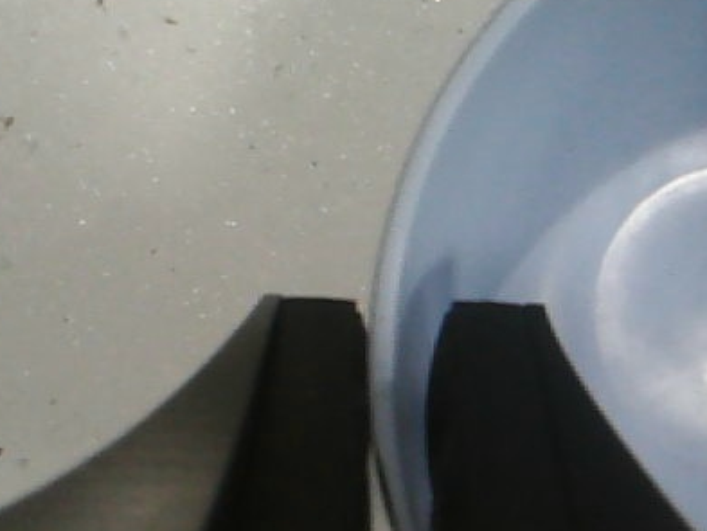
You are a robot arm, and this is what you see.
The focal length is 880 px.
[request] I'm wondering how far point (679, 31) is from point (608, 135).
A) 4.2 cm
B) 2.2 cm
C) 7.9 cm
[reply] B) 2.2 cm
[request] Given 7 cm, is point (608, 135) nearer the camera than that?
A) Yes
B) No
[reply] B) No
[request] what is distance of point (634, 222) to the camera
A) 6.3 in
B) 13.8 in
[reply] A) 6.3 in
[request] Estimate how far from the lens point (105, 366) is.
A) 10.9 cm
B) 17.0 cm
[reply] B) 17.0 cm
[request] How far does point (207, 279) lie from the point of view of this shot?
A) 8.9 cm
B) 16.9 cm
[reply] B) 16.9 cm
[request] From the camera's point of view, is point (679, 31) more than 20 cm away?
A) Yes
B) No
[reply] B) No
